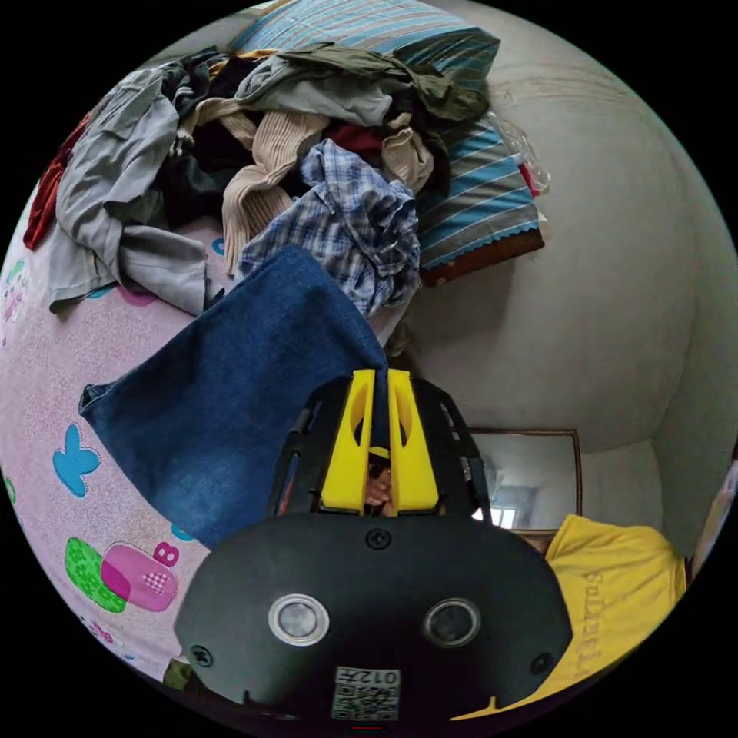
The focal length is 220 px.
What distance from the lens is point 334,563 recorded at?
4.1cm

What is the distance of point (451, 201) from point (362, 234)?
21.49 inches

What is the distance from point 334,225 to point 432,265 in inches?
24.74

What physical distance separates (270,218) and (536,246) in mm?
911

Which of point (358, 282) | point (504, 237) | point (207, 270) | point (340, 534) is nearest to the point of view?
point (340, 534)

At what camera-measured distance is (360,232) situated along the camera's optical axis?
38.4cm

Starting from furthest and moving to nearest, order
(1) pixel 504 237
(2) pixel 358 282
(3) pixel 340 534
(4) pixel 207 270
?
(1) pixel 504 237 > (2) pixel 358 282 > (4) pixel 207 270 > (3) pixel 340 534

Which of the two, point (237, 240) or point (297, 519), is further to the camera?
point (237, 240)

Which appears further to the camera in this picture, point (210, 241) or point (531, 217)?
point (531, 217)

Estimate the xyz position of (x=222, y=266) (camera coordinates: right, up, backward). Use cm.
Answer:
(-25.1, 18.4, -28.9)

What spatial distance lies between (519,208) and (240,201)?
2.873 feet

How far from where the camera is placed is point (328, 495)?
63mm

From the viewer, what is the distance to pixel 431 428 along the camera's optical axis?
0.283 feet

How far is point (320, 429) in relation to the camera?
3.34 inches

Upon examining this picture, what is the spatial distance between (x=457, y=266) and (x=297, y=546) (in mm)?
1011

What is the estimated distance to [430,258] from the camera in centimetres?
83.6

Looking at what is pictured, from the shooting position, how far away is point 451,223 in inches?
27.31

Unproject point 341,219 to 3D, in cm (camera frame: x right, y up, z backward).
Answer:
(-5.6, 30.0, -35.4)

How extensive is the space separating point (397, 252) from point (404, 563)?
53.2 cm

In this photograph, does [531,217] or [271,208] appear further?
[531,217]

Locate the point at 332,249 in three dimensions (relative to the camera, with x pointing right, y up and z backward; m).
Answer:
(-0.075, 0.246, -0.381)

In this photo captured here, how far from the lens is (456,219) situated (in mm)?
676

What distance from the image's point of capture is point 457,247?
756 mm
